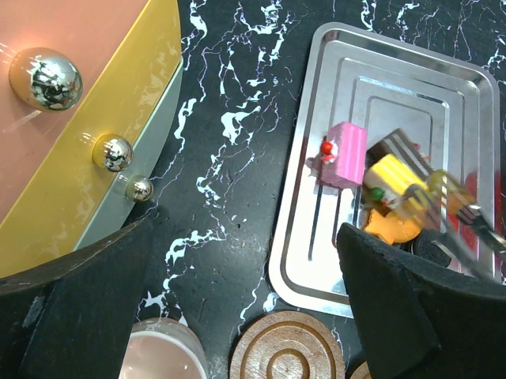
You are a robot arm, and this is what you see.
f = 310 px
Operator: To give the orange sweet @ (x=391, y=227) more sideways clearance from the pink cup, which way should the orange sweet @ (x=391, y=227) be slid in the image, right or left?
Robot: right
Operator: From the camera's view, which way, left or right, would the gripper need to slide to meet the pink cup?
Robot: left
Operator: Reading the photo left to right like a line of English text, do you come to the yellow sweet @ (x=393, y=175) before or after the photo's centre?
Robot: after
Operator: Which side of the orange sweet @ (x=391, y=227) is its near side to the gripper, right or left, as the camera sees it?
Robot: left
